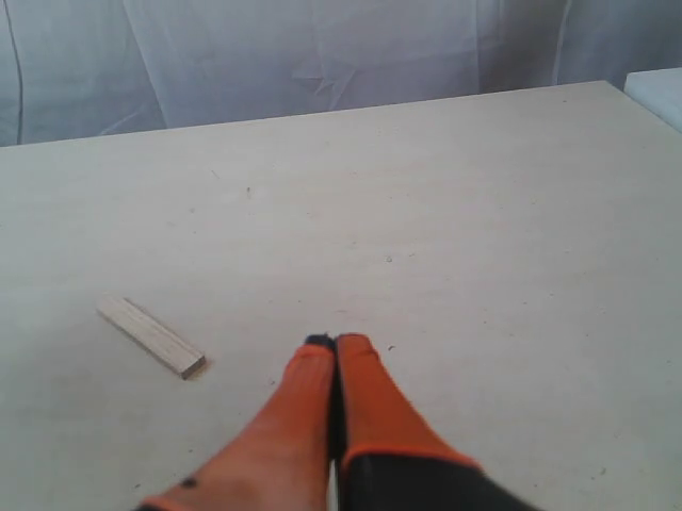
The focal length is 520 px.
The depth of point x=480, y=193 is 481 millimeters.
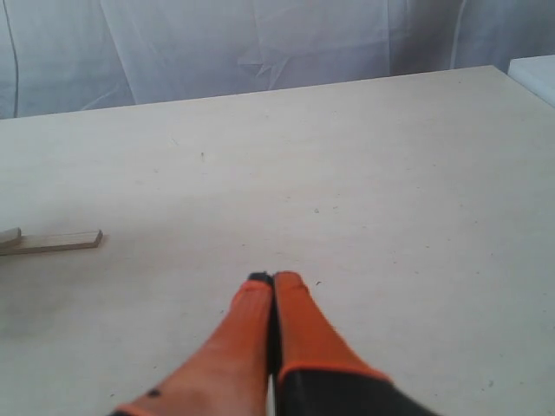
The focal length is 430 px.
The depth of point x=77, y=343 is 319 millimeters.
